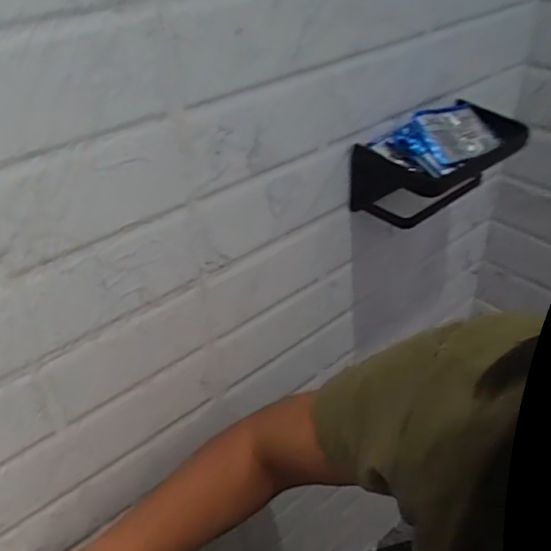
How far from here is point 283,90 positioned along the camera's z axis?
469 millimetres

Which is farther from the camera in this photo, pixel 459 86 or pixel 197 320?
pixel 459 86

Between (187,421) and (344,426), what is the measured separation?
23.4 centimetres

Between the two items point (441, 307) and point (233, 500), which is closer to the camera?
point (233, 500)

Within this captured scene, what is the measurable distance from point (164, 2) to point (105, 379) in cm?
29.4

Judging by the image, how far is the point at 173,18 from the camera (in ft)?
1.22

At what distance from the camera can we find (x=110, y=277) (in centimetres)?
43.0

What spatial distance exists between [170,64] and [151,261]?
0.495 feet

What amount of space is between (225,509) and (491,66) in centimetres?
56.2

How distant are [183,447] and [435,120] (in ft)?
1.37

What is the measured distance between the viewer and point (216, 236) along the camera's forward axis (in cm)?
48.5

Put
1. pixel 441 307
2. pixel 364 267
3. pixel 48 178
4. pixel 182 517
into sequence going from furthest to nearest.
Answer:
pixel 441 307 > pixel 364 267 > pixel 182 517 > pixel 48 178

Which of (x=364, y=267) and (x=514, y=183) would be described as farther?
(x=514, y=183)

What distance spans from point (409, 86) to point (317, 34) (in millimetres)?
144

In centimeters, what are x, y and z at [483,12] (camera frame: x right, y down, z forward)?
(22.6, -28.5, 60.7)

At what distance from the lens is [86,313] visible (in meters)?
0.43

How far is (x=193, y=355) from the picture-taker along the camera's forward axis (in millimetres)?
526

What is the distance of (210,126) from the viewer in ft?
1.42

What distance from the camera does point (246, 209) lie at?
1.626ft

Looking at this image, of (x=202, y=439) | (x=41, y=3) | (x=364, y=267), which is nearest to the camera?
(x=41, y=3)

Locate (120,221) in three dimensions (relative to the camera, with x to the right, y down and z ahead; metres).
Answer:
(-0.114, -0.040, 0.413)

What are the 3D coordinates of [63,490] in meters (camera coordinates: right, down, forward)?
(-0.189, 0.191, 0.497)

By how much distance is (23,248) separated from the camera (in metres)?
0.37
